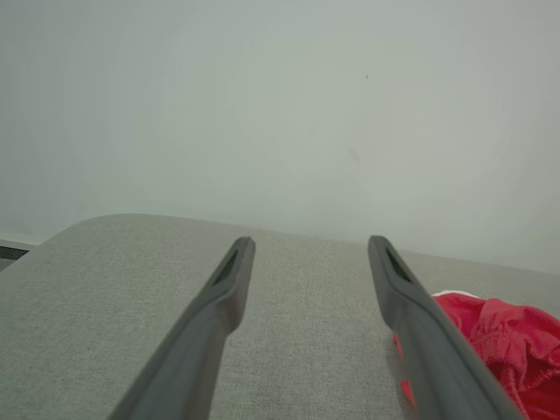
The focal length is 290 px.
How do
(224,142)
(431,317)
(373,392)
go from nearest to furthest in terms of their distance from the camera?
(431,317) < (373,392) < (224,142)

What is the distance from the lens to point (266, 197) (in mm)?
688

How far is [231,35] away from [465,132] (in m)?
0.526

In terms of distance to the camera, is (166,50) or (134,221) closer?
(134,221)

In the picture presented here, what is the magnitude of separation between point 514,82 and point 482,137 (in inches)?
4.87

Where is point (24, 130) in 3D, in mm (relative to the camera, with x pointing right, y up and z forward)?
(-556, 173, 644)

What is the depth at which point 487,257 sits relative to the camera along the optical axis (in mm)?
742

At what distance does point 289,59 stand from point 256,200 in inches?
12.30

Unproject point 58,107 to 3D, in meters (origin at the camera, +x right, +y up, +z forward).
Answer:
(-0.465, 0.215, 0.618)

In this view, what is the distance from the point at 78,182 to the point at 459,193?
2.955 ft

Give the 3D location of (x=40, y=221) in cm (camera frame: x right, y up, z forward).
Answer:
(-59.5, -2.8, 74.6)

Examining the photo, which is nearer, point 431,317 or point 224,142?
point 431,317

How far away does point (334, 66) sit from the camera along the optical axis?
21.87 inches

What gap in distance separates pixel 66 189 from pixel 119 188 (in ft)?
0.418

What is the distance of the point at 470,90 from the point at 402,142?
0.169m

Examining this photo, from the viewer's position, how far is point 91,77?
0.589 metres

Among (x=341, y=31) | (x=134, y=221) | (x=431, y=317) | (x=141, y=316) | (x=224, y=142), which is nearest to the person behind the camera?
(x=431, y=317)

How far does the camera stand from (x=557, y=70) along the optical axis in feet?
1.745

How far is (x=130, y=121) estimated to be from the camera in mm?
624

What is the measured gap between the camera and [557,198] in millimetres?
657

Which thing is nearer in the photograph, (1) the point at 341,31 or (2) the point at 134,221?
(2) the point at 134,221

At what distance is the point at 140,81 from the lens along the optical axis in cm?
58.7

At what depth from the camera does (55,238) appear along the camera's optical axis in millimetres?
382
